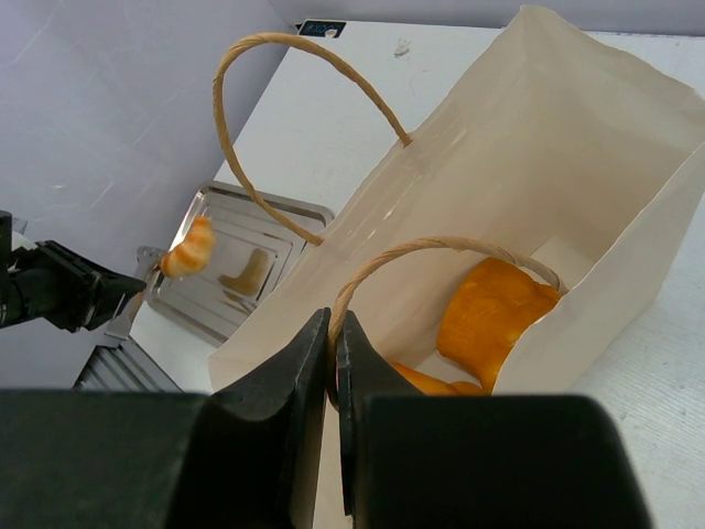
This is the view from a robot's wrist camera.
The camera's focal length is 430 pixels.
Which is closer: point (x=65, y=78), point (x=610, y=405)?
point (x=610, y=405)
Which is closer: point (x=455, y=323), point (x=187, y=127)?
point (x=455, y=323)
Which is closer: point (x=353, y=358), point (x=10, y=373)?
point (x=353, y=358)
